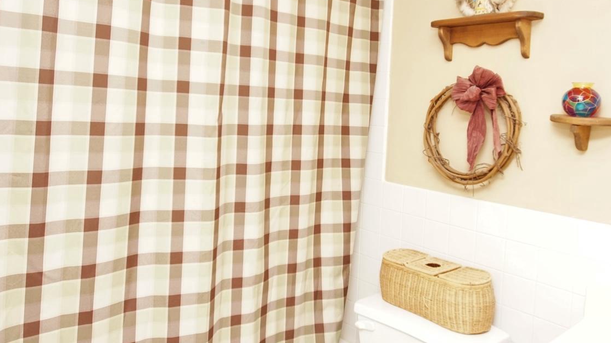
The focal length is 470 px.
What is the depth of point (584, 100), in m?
1.271
